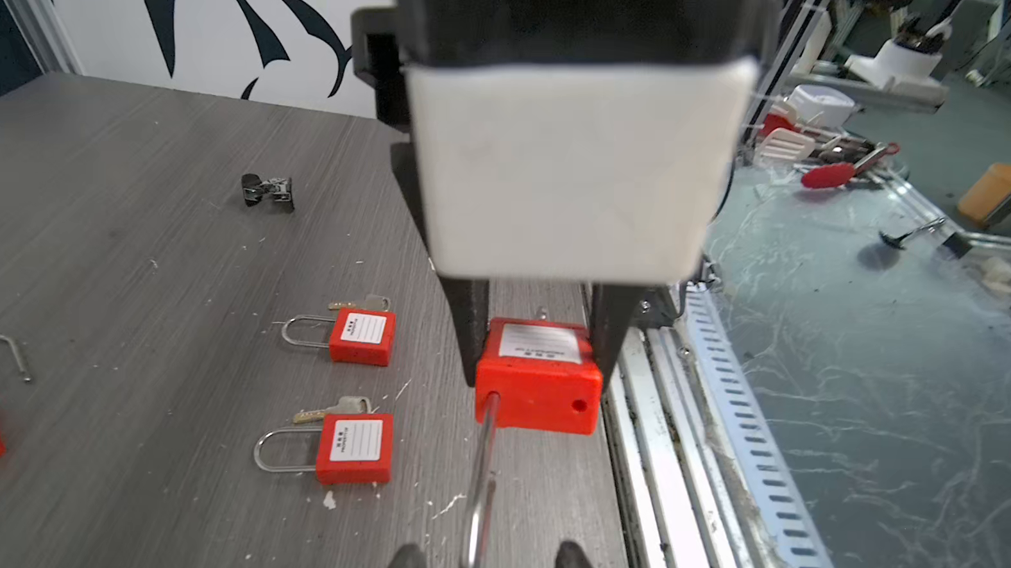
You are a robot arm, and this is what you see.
Prompt: Please identify which of the red padlock near (538, 399) and the tabletop near (121, 290) is nearest the camera.
Response: The red padlock.

Prompt: Before the grasp: does the red padlock near (538, 399) fit within a 2 centimetres grip aperture? Answer yes or no.
Response: No.

